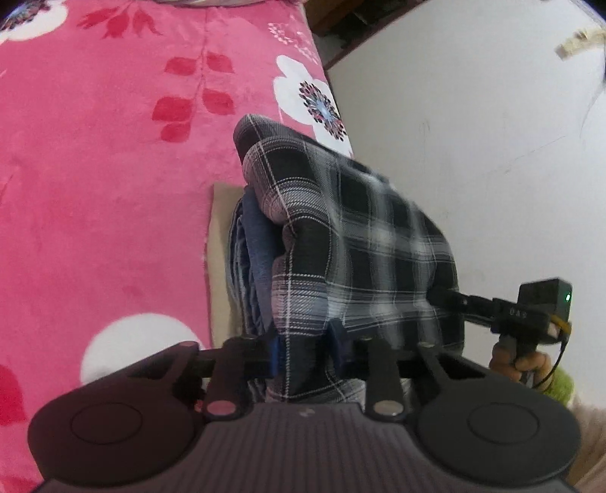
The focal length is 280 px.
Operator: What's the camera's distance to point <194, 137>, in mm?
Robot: 259 mm
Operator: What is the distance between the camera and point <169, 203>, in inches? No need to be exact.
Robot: 9 in
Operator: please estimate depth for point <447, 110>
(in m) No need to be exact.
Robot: 0.97 m
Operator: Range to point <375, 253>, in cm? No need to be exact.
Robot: 21 cm
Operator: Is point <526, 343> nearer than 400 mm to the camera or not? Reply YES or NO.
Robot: YES
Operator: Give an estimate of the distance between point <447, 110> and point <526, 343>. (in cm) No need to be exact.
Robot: 111 cm
